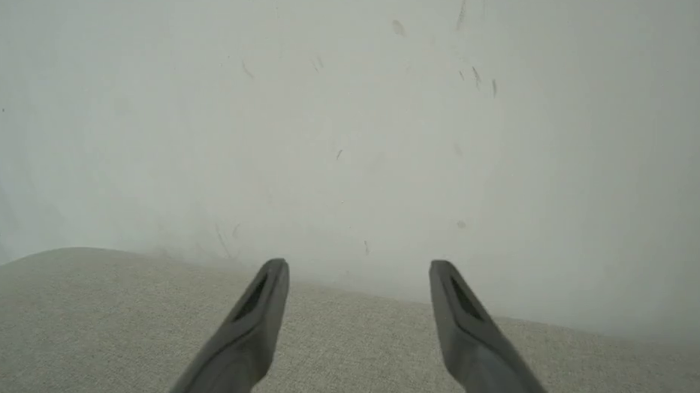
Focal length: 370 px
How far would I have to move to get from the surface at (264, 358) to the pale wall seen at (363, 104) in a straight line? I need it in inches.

14.4 in.

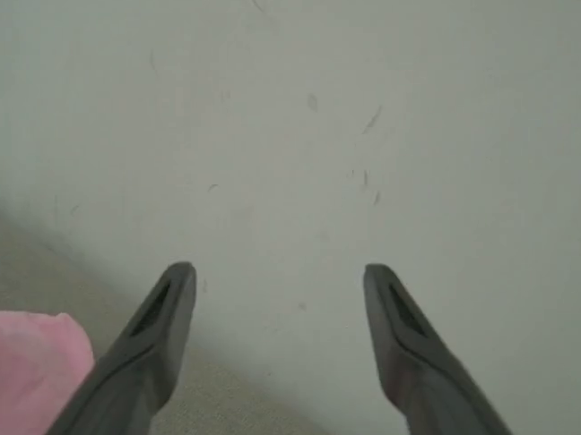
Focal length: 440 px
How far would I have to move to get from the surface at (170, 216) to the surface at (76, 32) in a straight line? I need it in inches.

9.6 in.

